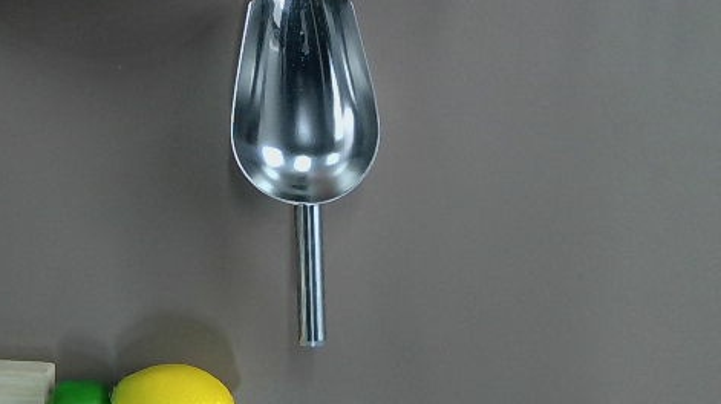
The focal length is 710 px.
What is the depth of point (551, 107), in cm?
50.6
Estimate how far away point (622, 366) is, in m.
0.535
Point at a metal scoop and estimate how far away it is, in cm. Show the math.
Location: (305, 118)
Endpoints: (239, 166), (369, 166)
Apparent size = 369 - 239 = 130 px
Actual size ≈ 8.6 cm
Distance = focal length * actual size / apparent size = 710 * 8.6 / 130 = 47.0 cm
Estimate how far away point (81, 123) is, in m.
0.492
